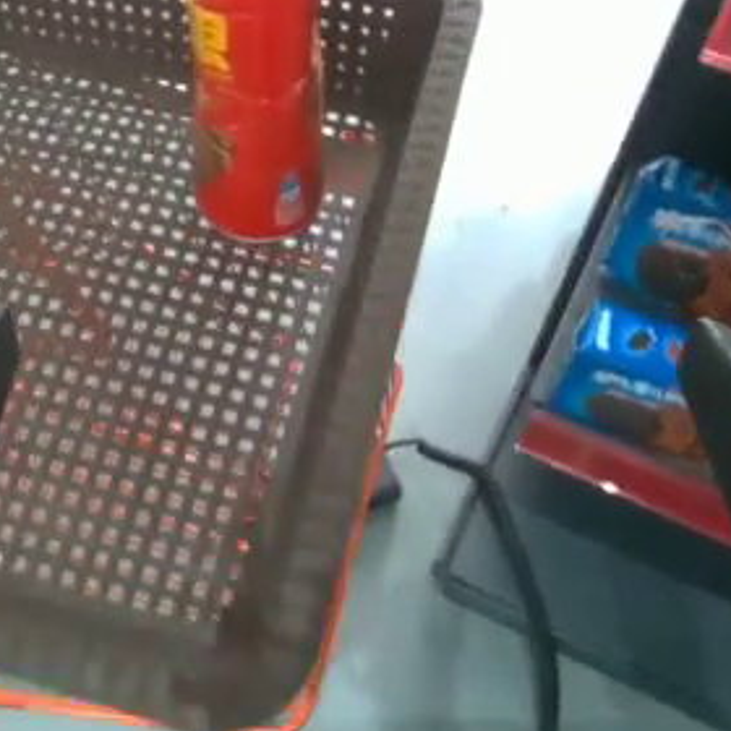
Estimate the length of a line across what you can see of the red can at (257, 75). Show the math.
True span ≈ 4.8 cm
Edge pixels: (194, 75), (319, 75)
Span in the image = 319 - 194 = 125 px
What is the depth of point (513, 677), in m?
1.08
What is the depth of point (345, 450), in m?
0.30
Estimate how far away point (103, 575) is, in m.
0.34
